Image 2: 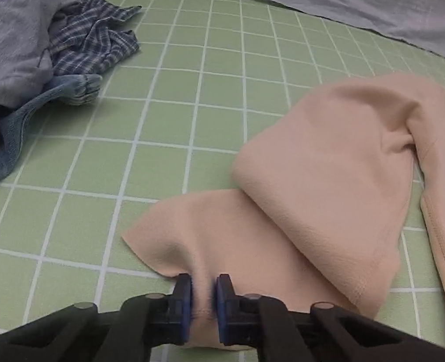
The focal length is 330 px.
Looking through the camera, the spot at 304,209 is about 0.173 m away.
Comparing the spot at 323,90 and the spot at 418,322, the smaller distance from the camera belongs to the spot at 418,322.
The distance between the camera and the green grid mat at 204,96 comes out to 0.260 m.
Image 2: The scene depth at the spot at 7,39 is 0.197 m.
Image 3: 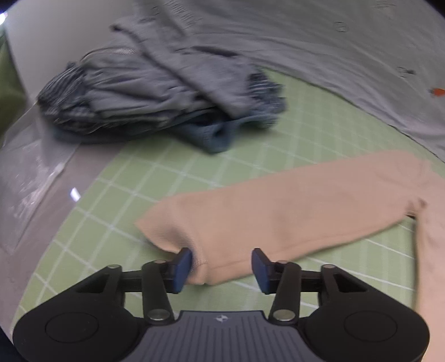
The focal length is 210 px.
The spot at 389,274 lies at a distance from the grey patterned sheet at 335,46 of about 0.510 m.
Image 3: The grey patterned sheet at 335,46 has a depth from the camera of 0.402 m.
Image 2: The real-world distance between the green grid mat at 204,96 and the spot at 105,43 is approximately 0.111 m.
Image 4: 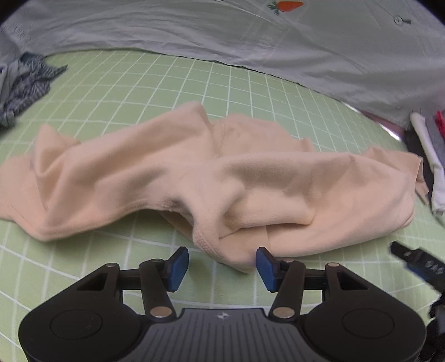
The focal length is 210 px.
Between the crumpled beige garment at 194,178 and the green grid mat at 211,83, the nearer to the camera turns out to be the crumpled beige garment.
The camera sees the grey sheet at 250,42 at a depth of 0.348 m.
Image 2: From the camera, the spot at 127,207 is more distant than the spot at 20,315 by 0.050 m.
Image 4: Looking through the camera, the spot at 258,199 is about 0.162 m away.
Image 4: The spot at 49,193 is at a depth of 0.131 m.
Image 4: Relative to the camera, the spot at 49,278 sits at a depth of 0.132 m.
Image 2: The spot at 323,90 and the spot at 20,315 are 0.266 m apart.
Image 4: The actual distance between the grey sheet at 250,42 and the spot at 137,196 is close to 0.421 m.
